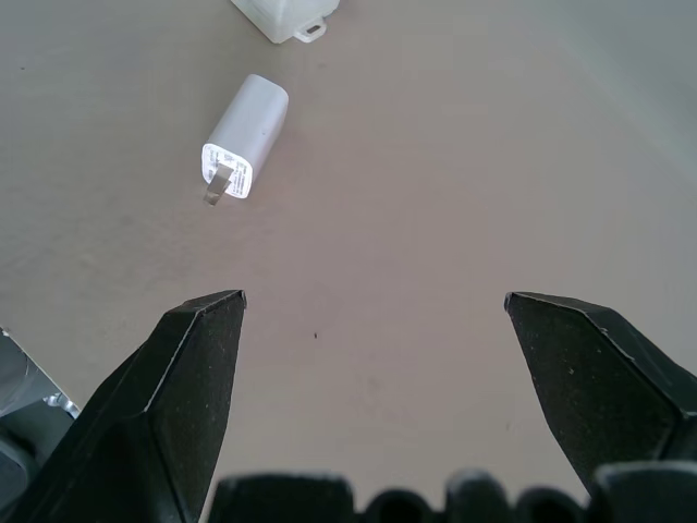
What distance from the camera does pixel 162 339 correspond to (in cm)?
7.0

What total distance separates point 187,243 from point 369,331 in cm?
9.7

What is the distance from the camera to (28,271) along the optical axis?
17.8 centimetres

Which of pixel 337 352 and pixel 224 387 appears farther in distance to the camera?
pixel 337 352

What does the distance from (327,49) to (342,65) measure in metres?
0.014

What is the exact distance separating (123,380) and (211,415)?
0.069 feet

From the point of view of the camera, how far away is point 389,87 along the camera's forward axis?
0.262 m

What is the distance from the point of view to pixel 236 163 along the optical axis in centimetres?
18.4

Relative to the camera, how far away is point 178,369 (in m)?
0.066

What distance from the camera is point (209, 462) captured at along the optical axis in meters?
0.077

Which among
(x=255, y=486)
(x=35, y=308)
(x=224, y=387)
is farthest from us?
(x=35, y=308)

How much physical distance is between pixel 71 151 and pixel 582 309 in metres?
0.214

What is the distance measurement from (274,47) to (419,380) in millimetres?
200

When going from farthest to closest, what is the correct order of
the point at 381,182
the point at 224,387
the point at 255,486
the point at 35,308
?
the point at 381,182 → the point at 35,308 → the point at 224,387 → the point at 255,486

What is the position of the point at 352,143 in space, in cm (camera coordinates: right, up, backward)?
(0.5, 6.6, -24.0)

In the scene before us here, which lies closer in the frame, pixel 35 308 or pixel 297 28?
pixel 35 308

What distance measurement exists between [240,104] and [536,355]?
0.521 feet

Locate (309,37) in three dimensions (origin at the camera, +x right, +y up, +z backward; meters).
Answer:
(-0.020, 0.132, -0.252)

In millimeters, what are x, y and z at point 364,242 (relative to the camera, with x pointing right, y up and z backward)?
(11, 10, -225)

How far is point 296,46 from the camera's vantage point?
250 mm

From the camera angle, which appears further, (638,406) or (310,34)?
(310,34)

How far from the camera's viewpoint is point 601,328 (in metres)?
0.071

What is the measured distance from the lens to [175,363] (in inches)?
2.59
